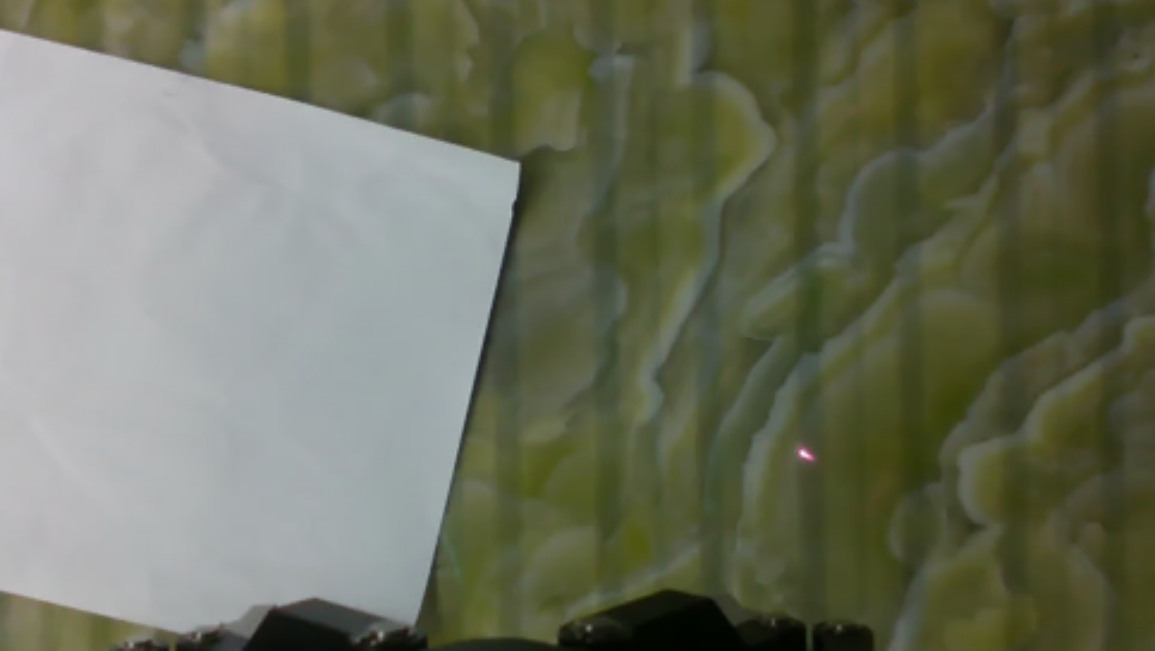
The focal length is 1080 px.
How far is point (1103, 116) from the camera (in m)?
0.429
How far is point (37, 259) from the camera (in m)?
0.421
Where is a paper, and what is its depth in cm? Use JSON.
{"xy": [120, 276], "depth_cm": 42.1}
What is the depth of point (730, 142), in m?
0.426
